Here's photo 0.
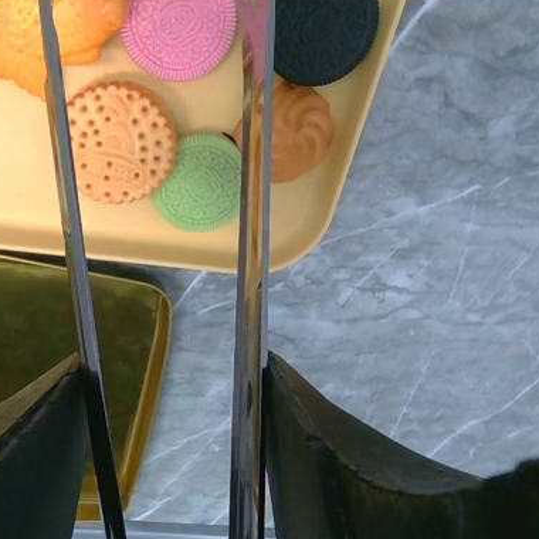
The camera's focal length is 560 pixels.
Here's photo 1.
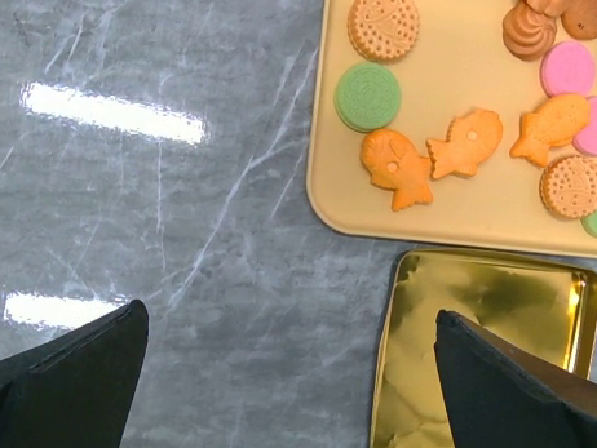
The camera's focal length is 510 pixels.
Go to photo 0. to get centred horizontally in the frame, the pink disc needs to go right.
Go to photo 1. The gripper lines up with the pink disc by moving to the right.
